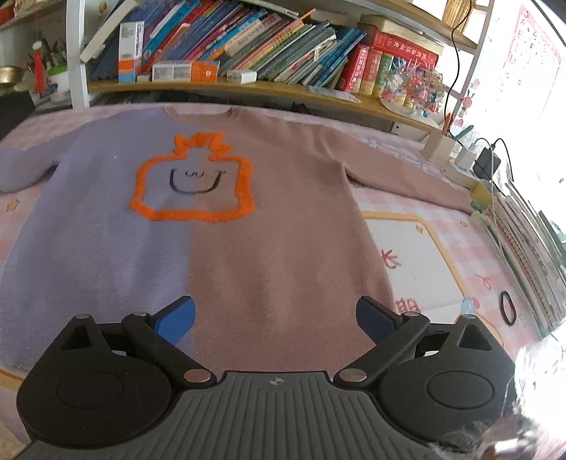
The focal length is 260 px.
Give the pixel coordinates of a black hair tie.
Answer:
(508, 308)

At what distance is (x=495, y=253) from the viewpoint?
31.8 centimetres

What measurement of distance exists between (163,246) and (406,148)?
0.53 m

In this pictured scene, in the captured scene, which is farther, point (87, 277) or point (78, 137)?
point (78, 137)

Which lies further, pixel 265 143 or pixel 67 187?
pixel 265 143

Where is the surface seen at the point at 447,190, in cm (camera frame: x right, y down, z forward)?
(31.6, -8.3, 40.3)

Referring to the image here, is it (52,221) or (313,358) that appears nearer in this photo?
(313,358)

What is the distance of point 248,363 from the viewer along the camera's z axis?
165mm

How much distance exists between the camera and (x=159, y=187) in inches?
10.67

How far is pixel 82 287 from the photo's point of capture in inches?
6.68

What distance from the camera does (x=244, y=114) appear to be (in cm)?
41.7

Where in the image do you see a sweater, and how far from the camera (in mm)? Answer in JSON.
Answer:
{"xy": [247, 226], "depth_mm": 251}

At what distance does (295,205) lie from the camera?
0.936 feet

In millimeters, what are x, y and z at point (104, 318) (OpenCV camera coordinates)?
(-124, 61, 159)

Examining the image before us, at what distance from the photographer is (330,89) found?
545 mm

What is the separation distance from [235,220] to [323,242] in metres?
0.09

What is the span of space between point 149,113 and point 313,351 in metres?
0.43

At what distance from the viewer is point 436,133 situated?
0.47 meters

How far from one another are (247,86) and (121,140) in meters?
0.29
